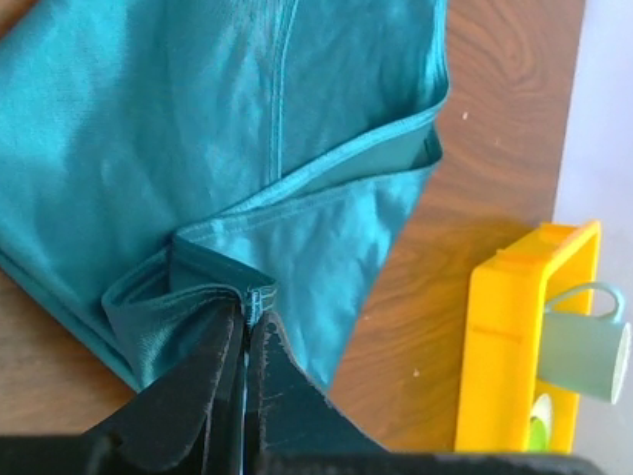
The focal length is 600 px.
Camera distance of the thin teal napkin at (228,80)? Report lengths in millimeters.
232 millimeters
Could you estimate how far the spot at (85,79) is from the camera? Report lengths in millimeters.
169 millimeters
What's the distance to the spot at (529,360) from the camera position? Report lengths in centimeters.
48.2 centimeters
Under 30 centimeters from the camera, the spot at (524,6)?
no
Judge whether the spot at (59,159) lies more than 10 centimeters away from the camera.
yes
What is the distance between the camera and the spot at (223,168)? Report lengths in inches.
9.3 inches
